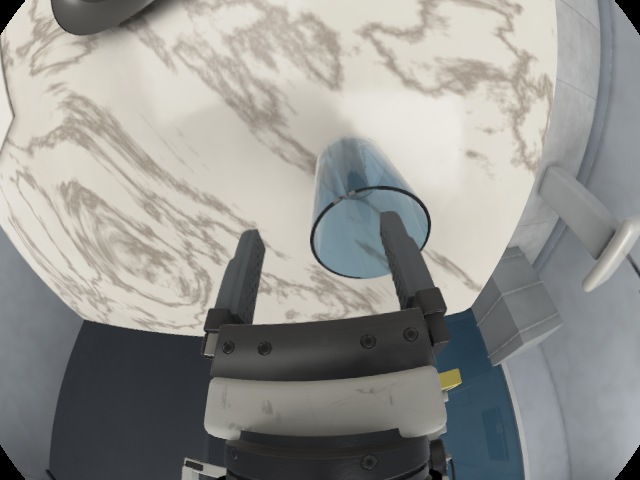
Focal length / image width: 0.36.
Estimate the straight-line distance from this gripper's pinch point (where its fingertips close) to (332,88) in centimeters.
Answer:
10.4

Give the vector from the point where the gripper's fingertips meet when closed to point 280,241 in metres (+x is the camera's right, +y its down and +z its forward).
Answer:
(-0.042, 0.007, 0.110)

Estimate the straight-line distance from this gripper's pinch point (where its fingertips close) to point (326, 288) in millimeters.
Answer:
184

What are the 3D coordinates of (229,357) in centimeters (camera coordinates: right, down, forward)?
(-2.9, 3.7, 6.3)

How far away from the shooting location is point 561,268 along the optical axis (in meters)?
1.344

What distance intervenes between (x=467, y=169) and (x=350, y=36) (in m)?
0.157

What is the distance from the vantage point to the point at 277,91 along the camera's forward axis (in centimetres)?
13.9

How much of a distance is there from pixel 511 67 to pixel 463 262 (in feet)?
0.821

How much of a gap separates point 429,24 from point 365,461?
22.2 cm

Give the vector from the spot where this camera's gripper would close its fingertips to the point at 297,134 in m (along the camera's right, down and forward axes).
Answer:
(-0.017, -0.076, 0.033)

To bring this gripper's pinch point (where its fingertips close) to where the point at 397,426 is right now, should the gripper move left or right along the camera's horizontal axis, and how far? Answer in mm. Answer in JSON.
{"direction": "right", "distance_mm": 19}

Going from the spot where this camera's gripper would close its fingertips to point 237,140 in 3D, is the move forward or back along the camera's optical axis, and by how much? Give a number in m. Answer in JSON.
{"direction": "forward", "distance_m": 0.033}

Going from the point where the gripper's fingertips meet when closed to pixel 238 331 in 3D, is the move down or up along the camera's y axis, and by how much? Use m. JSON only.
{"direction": "down", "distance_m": 0.036}

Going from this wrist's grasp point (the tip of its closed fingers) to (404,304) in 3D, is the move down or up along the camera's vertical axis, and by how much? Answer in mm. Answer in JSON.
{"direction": "down", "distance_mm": 32}

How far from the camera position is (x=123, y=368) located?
82.5 cm

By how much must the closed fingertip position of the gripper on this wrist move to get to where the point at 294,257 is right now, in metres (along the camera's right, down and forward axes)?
(-0.029, 0.025, 0.127)

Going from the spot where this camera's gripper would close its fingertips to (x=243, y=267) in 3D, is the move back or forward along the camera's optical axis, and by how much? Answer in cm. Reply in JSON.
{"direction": "back", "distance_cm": 2.4}

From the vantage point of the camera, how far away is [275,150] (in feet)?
0.564

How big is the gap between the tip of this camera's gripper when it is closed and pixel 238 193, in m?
0.107

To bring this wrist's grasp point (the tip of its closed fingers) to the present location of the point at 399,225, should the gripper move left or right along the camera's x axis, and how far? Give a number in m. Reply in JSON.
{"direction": "right", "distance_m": 0.040}
